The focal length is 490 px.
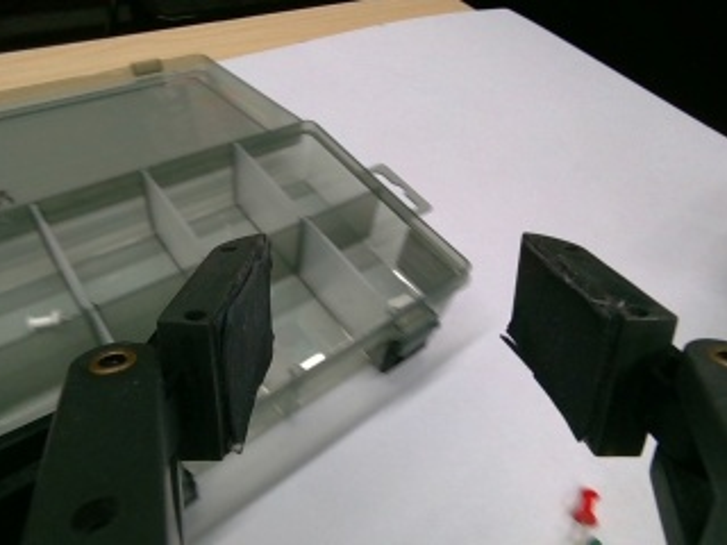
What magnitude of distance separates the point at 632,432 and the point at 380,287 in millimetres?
189

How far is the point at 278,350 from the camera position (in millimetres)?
230

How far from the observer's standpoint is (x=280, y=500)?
0.189m

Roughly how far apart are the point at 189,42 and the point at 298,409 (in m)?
0.351

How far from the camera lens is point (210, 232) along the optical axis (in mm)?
268

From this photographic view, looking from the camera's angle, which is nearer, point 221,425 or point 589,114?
point 221,425

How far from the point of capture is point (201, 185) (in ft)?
0.862

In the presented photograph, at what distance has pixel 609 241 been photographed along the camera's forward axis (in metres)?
0.326

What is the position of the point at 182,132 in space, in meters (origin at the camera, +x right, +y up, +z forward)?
(-0.111, 0.086, 0.302)

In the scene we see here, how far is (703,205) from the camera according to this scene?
37.5 centimetres

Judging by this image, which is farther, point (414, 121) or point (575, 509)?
point (414, 121)

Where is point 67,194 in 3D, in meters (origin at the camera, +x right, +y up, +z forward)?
(-0.130, 0.034, 0.216)

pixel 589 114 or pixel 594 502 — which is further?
pixel 589 114

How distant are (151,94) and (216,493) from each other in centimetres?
25.9

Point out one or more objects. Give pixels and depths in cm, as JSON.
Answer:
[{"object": "red pushpin", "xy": [589, 505], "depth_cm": 20.3}, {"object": "box", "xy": [107, 228], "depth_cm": 24.5}]

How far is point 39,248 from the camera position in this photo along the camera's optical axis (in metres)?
0.225

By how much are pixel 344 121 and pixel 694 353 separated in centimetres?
31.4

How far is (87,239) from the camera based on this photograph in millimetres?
241
